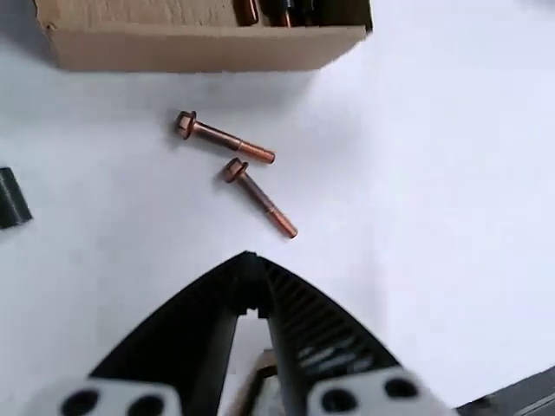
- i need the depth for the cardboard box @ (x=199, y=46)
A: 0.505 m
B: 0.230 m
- B
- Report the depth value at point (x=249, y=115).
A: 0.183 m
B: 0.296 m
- B
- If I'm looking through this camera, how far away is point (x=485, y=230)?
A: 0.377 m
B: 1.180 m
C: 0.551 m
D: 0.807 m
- A
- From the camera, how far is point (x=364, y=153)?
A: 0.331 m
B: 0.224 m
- A
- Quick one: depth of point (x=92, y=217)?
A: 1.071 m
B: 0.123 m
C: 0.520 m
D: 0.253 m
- D
